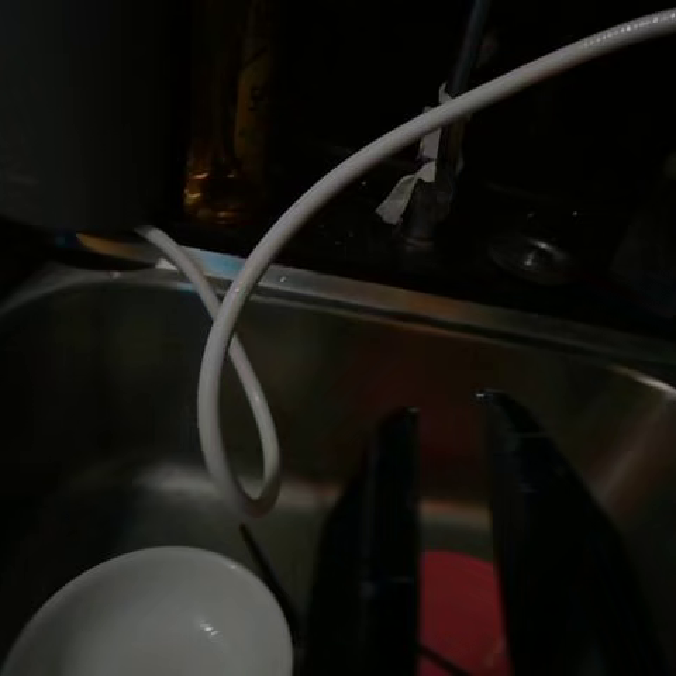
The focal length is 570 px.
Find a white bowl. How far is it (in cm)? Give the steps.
Position in the image: (165, 620)
Edge pixels: (37, 611), (280, 611)
Apparent span = 280 - 37 = 243 px
Actual span ≈ 14.0 cm
Distance = focal length * actual span / apparent span = 570 * 14.0 / 243 = 32.8 cm
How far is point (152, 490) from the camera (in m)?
0.43
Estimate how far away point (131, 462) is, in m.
0.43
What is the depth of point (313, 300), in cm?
39.7
